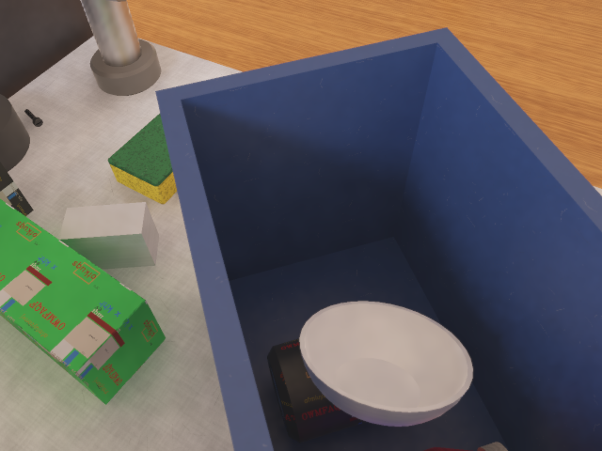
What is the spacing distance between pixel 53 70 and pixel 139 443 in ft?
1.791

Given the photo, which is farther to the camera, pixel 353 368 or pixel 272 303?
pixel 272 303

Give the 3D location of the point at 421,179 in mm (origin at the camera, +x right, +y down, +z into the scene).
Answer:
(97, -37, 413)

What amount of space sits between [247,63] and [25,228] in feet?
4.872

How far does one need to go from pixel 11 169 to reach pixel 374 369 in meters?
0.487

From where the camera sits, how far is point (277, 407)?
40.7cm

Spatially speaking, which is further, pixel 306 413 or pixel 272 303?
pixel 272 303

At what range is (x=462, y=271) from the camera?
0.386 m

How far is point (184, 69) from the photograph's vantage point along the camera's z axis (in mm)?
692

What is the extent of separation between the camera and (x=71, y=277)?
40.3 cm

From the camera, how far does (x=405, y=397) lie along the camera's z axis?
1.059ft

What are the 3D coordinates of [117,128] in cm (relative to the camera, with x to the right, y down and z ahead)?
(-23.1, -12.2, 62.0)

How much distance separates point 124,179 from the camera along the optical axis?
0.547 m

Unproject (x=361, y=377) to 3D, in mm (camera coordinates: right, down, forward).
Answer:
(40, 101, 336)

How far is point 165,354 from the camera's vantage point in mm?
438

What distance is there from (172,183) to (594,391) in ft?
1.367

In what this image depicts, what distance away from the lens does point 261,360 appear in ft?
1.414

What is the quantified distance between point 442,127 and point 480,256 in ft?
0.309

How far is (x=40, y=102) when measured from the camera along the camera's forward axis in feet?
2.145

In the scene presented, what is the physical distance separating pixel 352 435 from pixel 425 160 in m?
0.222
